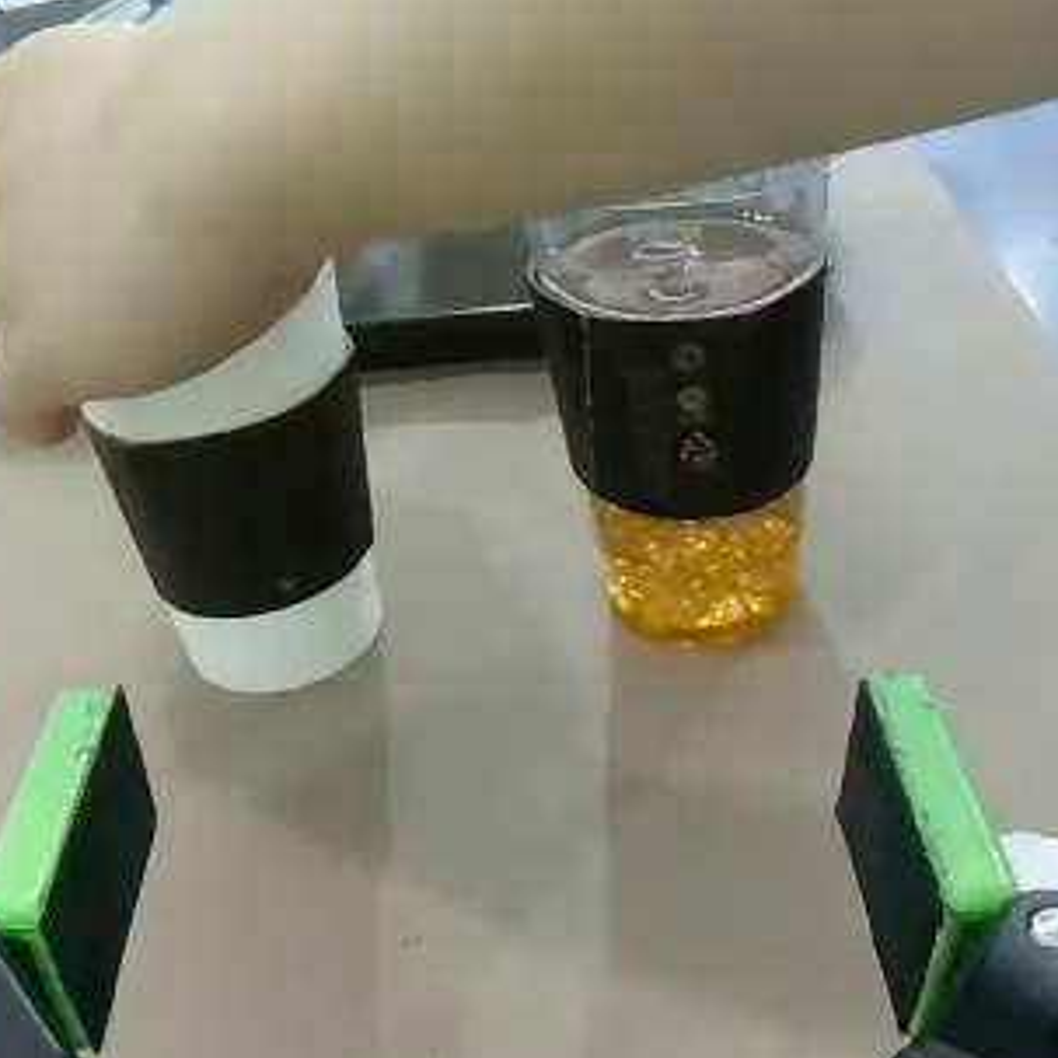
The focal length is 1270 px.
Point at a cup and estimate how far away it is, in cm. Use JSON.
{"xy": [235, 469], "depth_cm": 31.2}
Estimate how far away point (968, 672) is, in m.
0.319
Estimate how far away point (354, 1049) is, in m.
0.241
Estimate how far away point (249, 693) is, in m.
0.353
